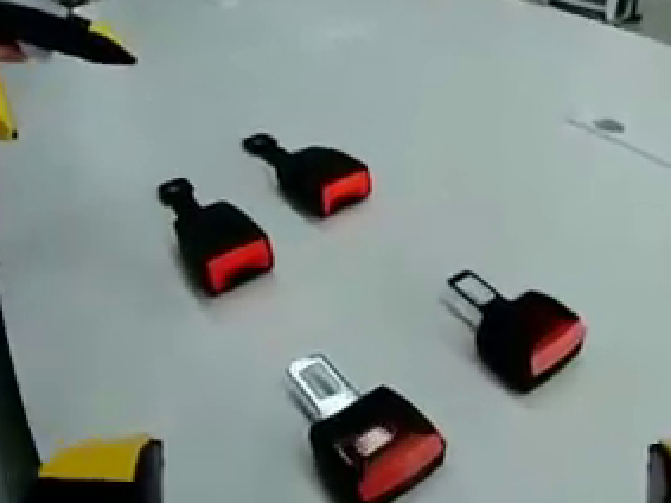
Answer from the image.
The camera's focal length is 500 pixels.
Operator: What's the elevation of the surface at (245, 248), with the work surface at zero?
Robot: It's 26 millimetres up.
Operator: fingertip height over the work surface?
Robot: The tips are 95 millimetres up.
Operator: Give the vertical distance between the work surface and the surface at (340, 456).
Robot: Its height is 24 millimetres.
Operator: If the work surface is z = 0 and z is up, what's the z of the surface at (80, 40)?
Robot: It's 150 millimetres up.
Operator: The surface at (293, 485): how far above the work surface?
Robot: It's 0 millimetres up.
